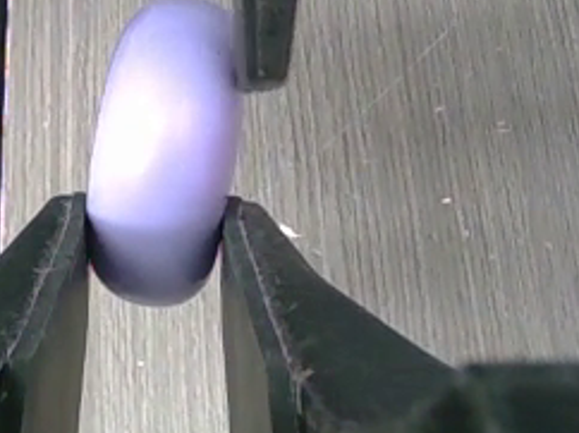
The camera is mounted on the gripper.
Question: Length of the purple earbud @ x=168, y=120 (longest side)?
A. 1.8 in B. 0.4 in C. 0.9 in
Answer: A

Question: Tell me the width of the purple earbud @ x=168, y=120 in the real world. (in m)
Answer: 0.020 m.

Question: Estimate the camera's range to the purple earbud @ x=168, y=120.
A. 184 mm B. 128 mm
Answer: B

